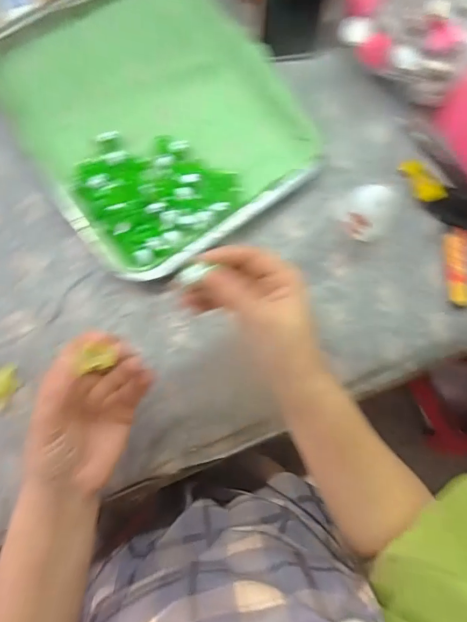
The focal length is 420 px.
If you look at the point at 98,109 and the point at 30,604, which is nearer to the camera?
the point at 30,604

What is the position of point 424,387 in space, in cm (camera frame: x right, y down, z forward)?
(46.9, 18.4, 104.0)

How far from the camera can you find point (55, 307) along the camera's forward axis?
1.253 ft

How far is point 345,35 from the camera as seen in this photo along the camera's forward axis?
15.75 inches

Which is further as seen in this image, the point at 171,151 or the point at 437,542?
the point at 171,151

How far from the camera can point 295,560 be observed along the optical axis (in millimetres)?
301

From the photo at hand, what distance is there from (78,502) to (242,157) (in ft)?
1.100

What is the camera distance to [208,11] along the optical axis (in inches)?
16.32

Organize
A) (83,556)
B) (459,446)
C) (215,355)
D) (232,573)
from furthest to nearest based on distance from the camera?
(459,446), (215,355), (83,556), (232,573)

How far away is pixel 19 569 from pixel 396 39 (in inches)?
21.68

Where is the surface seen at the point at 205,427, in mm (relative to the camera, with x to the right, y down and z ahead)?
(-25, 103, 382)

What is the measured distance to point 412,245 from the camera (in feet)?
1.345

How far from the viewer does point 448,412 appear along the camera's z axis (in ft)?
3.382

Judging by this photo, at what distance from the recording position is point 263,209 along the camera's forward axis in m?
0.395

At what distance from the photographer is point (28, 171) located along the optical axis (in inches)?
15.28

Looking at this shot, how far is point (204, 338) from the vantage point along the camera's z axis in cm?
38.7

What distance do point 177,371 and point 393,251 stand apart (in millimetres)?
238

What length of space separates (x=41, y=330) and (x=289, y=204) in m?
0.263

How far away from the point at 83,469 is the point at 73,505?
0.026 metres

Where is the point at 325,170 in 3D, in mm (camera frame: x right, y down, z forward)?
(94, -144, 416)

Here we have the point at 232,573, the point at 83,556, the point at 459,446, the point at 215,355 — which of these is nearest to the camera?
the point at 232,573

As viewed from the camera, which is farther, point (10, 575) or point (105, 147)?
point (105, 147)

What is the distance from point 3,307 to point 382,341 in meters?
0.353
